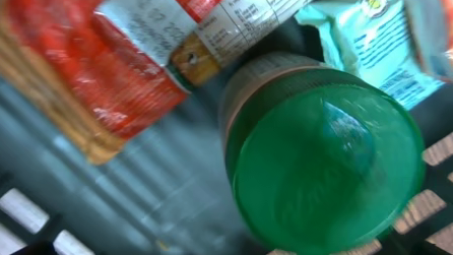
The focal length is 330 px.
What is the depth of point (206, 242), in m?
0.216
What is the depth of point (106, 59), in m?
0.139
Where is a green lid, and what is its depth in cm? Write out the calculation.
Location: (325, 146)
Opposite edges: (234, 195), (414, 123)
Size in the image = √((414 - 234)² + (195 - 123)²) = 194 px
Real size ≈ 6.3 cm
Depth = focal length · real size / size in the image = 330 · 6.3 / 194 = 10.7 cm
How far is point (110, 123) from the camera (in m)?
0.151
